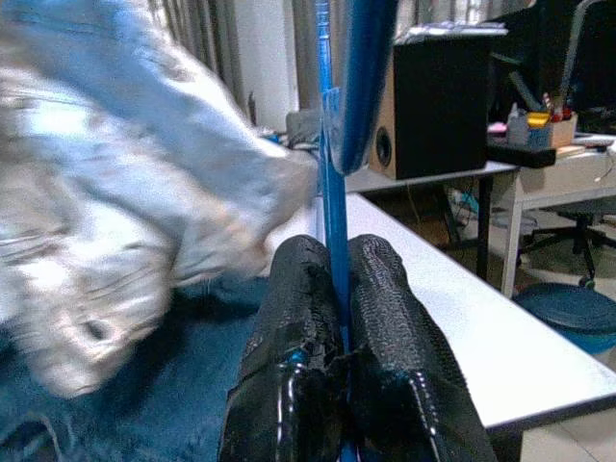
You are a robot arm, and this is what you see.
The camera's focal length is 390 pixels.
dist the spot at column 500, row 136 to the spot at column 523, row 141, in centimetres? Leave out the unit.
9.4
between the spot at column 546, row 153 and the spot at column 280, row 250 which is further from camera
spot at column 546, row 153
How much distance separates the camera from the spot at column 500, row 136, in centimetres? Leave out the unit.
119.3
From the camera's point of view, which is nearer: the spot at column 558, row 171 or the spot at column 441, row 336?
spot at column 441, row 336
